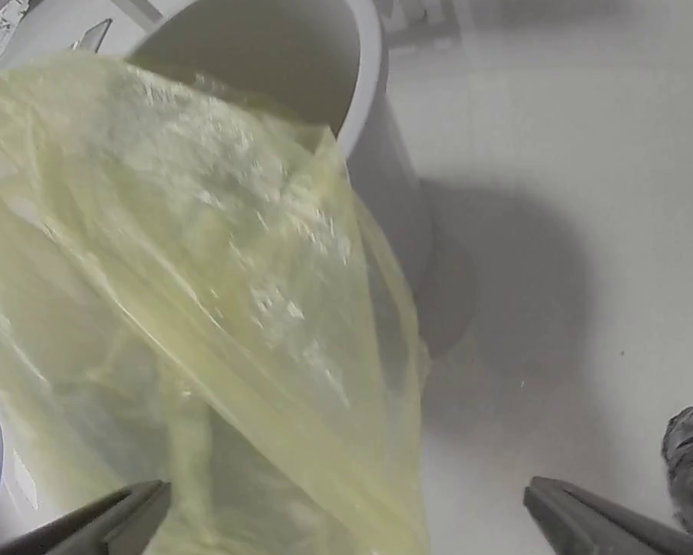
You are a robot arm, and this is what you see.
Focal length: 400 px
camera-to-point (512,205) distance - 35.2 cm
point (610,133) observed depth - 32.6 cm
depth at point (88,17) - 92.4 cm
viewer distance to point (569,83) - 35.2 cm
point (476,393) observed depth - 32.8 cm
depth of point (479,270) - 35.1 cm
